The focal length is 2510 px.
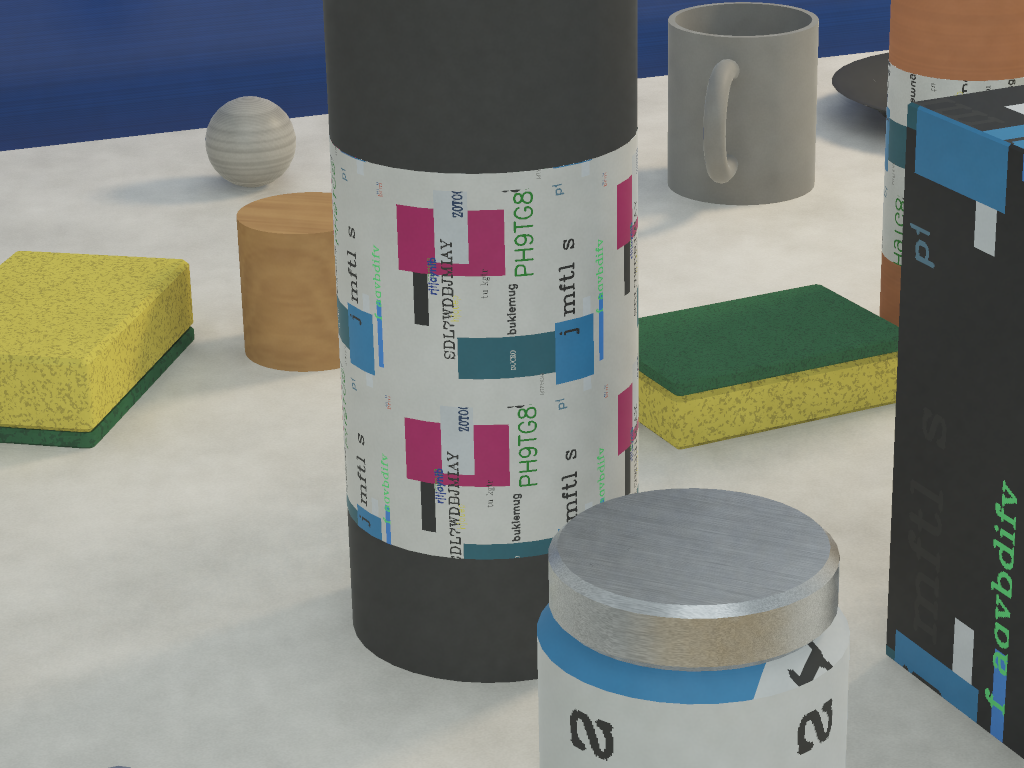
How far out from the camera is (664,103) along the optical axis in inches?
51.86

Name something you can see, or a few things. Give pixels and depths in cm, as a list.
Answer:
- sponge (85, 341): 90.7 cm

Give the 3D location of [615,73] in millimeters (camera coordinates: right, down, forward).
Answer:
(28, -85, 687)

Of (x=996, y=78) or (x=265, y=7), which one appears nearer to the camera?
(x=996, y=78)

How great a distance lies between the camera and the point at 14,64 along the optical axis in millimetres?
1317

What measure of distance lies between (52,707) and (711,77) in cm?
49.9

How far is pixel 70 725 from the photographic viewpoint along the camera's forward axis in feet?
2.35

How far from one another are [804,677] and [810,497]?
13.30 inches

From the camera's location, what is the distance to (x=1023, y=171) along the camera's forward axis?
2.095 feet

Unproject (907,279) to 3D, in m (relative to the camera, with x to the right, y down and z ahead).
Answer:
(0.110, -0.029, 0.697)

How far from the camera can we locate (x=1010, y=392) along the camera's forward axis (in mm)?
661

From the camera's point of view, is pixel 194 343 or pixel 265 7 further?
pixel 265 7

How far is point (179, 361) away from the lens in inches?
38.65

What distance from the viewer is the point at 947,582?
0.71 metres

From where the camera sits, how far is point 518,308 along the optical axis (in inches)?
27.24

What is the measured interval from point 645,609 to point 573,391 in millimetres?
206

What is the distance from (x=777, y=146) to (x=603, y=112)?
47.0 cm

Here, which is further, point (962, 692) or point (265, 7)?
point (265, 7)
